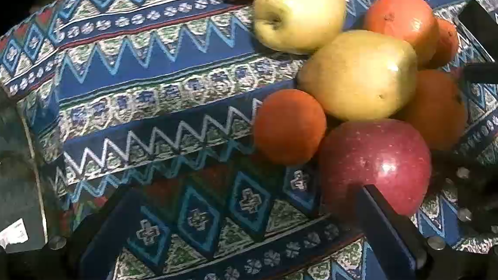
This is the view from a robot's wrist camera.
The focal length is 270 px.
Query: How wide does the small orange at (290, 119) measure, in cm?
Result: Approximately 4.1 centimeters.
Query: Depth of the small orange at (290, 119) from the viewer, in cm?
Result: Approximately 15.0 centimeters.
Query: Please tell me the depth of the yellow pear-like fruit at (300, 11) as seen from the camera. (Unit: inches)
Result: Approximately 6.3 inches.
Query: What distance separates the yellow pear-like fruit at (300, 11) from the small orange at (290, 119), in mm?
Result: Approximately 69 millimeters.
